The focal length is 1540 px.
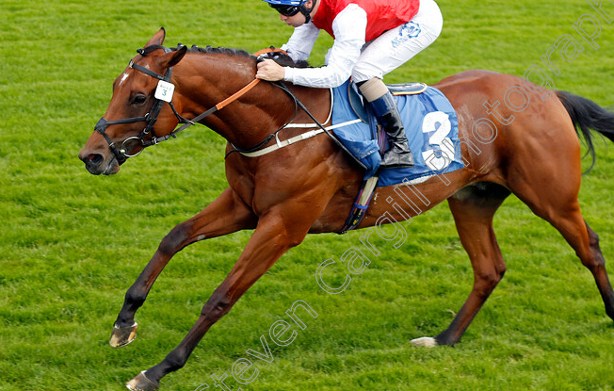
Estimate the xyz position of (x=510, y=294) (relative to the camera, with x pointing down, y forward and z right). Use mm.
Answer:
(776, 12054, 1601)

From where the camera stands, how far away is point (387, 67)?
982 cm

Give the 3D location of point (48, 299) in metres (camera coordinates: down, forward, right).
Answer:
(0.73, 10.89, -1.82)

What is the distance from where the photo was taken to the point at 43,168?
49.7ft

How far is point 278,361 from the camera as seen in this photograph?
32.1 feet

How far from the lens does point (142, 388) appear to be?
345 inches

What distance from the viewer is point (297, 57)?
999 centimetres

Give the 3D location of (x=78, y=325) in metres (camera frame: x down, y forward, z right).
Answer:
(0.86, 10.24, -1.52)

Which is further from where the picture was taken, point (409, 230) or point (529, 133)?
point (409, 230)

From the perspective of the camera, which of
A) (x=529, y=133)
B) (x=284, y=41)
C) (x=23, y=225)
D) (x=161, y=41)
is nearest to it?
(x=161, y=41)

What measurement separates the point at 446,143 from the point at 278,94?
1493 millimetres

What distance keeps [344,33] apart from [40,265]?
4.03m

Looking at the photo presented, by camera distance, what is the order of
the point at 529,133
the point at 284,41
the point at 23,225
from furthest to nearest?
the point at 284,41 → the point at 23,225 → the point at 529,133

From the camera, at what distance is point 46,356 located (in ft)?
30.9

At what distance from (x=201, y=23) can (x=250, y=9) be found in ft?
6.17

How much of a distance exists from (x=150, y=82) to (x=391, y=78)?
1265 cm

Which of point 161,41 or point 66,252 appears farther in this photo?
point 66,252

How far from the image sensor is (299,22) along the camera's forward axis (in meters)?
8.92

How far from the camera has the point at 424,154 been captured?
9.89 m

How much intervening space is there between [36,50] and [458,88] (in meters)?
10.8

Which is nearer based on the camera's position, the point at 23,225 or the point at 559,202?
the point at 559,202

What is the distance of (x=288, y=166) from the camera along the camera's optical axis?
903 cm

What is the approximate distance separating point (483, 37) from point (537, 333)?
1390 centimetres
